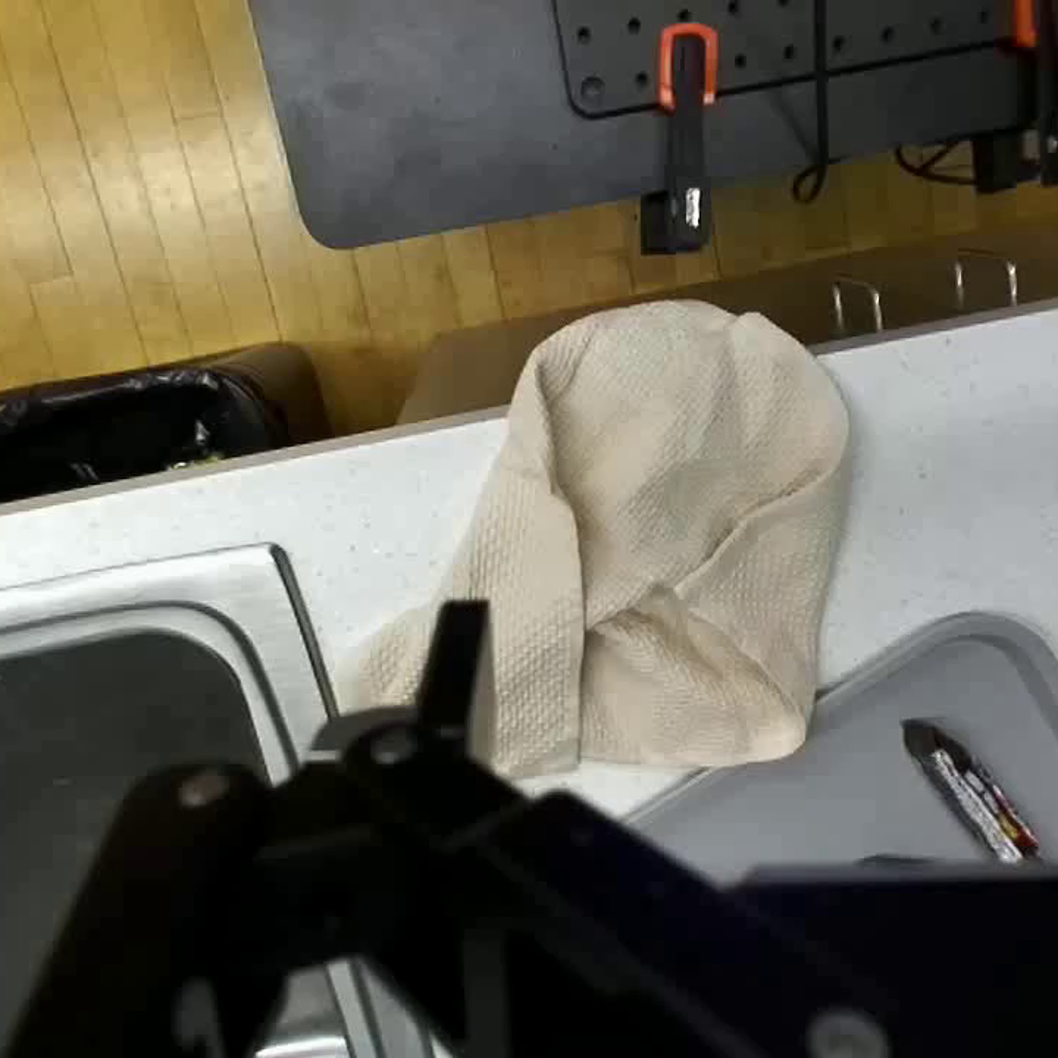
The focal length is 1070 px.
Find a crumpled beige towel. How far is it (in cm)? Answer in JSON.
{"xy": [688, 544], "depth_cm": 58.6}
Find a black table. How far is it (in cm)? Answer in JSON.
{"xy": [451, 132], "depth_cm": 55.1}
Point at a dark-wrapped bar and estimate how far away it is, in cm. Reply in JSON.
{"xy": [970, 789], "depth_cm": 65.4}
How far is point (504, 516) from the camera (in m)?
0.567
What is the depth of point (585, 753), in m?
0.634
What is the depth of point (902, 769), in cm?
65.9
